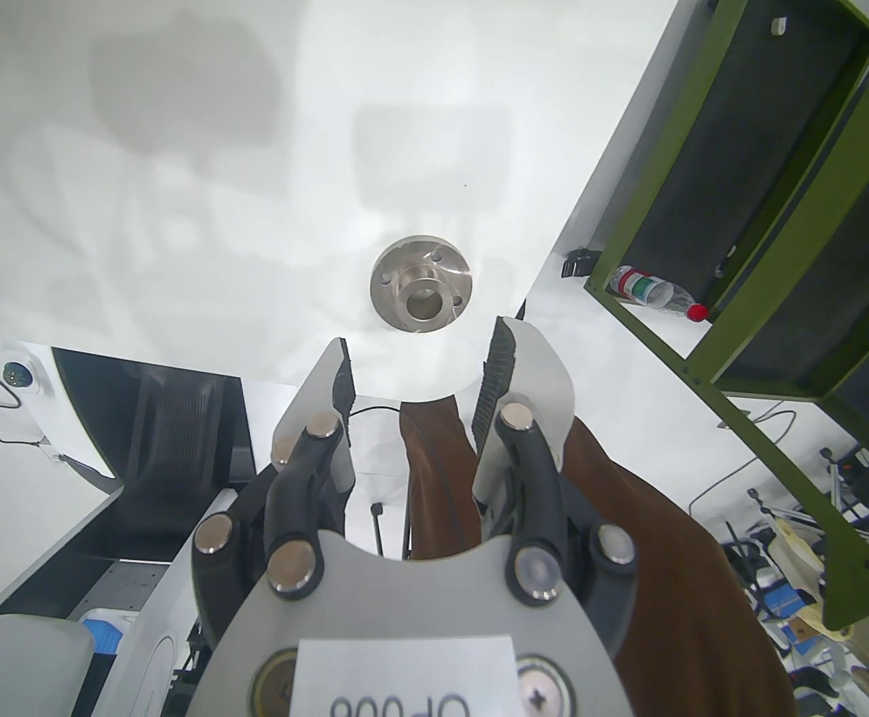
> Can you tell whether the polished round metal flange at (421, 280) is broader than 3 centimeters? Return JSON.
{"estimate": true}
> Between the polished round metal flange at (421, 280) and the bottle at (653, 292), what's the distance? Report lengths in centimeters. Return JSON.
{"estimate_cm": 71.7}
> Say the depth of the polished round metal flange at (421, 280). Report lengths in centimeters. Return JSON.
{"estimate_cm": 16.4}
